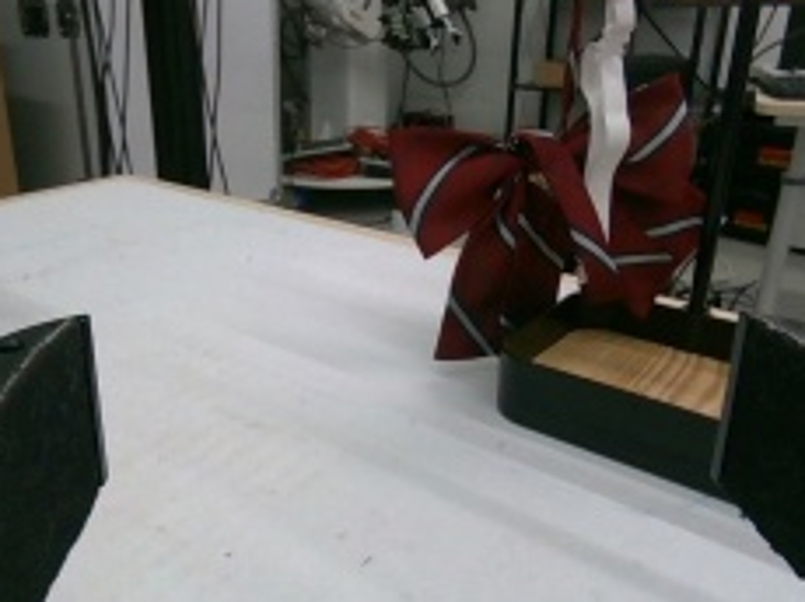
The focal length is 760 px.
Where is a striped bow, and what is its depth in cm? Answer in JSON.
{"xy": [484, 190], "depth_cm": 32.6}
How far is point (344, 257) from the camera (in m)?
0.519
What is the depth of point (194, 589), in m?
0.230
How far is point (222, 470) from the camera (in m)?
0.288
